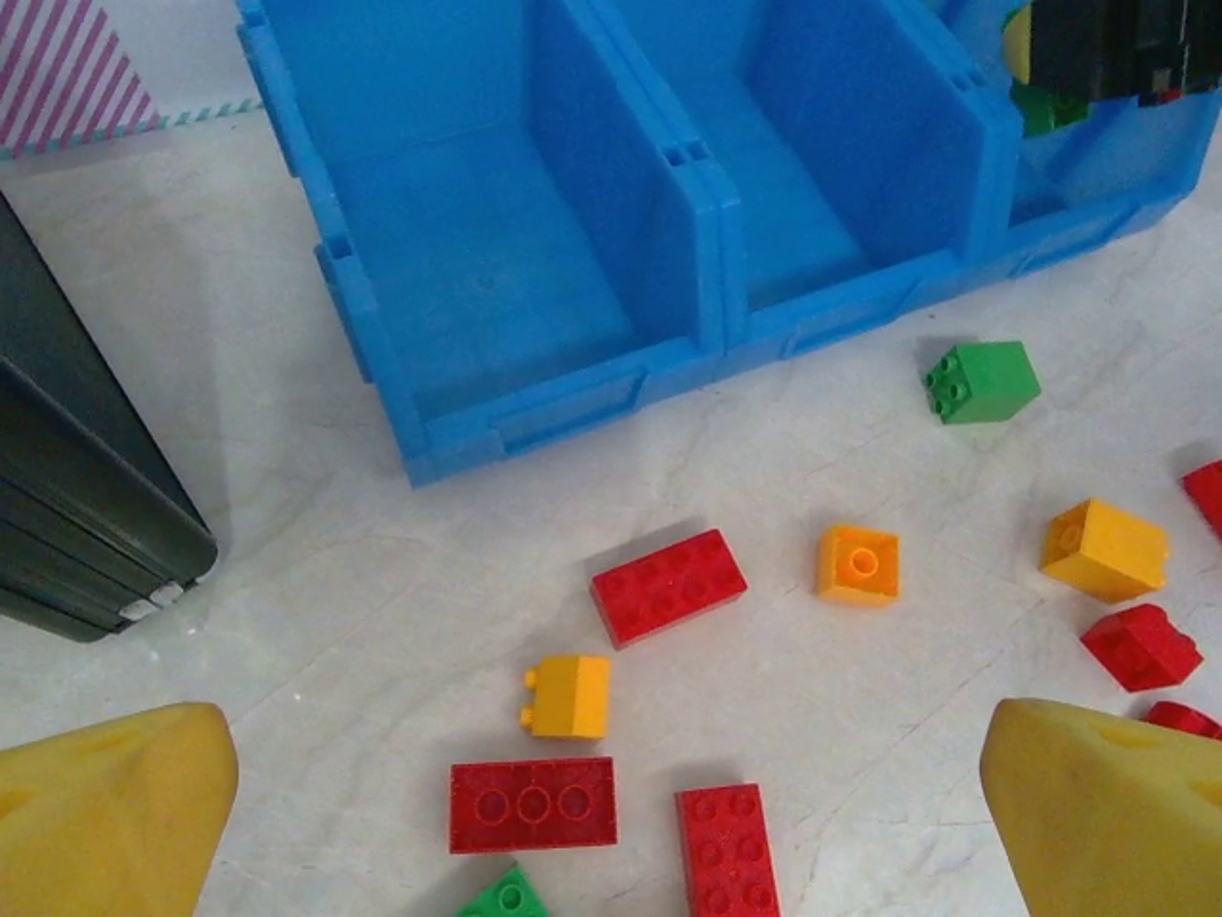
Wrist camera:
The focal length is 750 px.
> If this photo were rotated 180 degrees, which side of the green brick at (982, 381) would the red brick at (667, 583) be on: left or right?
right
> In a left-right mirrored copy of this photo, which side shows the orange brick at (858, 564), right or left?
left
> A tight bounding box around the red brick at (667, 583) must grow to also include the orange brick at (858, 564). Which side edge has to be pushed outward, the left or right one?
right
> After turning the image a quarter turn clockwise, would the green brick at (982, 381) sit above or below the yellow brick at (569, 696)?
below
